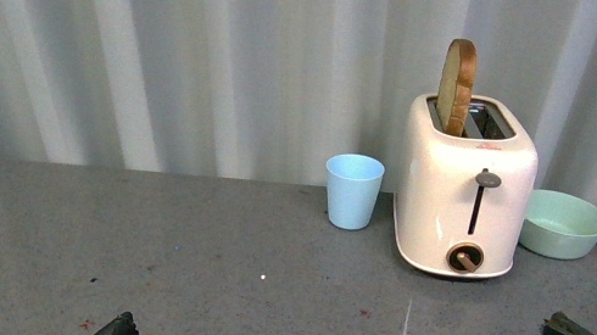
> Which horizontal direction does the blue cup take toward the cream toaster in this image, right or left?
right
> Considering only width, is the blue cup narrow enough to pass between fingers opened to 10 cm? (Y/N)
Y.
